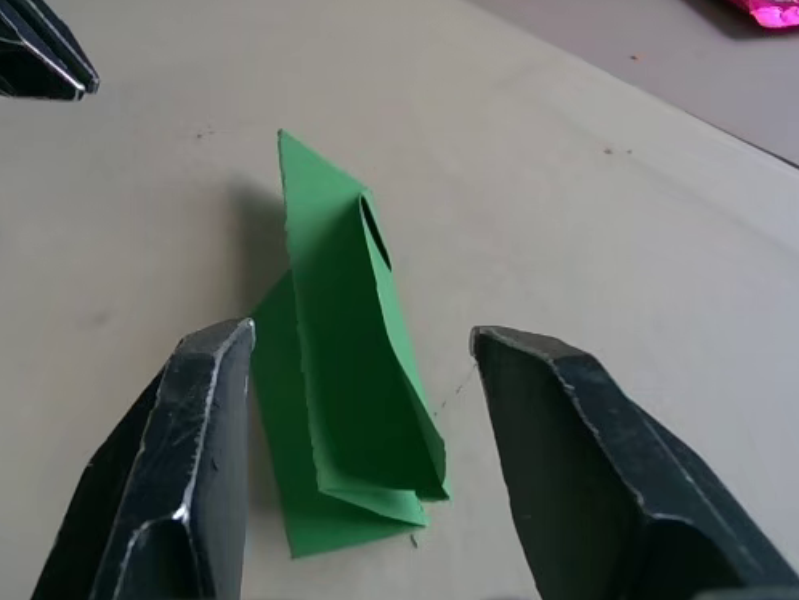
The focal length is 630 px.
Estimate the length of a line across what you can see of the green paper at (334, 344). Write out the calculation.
Real size: about 11.9 cm
Opposite edges: (290, 137), (376, 538)
Apparent size = sqrt((376 - 290)^2 + (538 - 137)^2) = 410 px
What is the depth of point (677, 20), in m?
0.316
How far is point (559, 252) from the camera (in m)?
0.206
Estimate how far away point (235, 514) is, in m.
0.076
